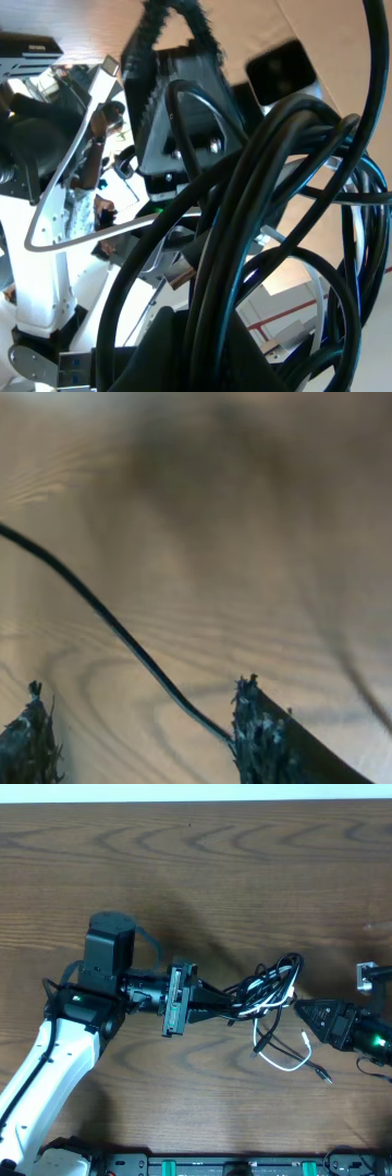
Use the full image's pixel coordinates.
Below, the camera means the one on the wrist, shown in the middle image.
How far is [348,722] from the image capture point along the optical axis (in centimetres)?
22.3

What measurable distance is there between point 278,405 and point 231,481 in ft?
0.176

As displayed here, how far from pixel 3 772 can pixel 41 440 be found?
58.2 cm

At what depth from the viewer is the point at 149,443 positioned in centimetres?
37.1

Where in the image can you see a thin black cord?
(128, 637)

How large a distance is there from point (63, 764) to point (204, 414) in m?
0.362

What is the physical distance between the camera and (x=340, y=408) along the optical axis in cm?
24.0

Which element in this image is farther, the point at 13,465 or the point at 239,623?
the point at 13,465

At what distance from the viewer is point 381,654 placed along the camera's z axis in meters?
0.215

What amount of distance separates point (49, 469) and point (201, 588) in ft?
1.102

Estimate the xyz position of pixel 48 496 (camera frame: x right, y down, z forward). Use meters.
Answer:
(-0.190, -0.118, 0.532)

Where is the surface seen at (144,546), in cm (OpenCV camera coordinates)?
(-4.5, -3.5, 36.4)

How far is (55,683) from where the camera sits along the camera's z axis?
0.466m

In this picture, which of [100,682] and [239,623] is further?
[100,682]

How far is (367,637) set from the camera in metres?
0.220

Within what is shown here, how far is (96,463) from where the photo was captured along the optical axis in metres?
0.442

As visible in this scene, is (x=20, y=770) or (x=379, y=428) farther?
(x=379, y=428)

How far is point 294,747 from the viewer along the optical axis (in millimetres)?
73
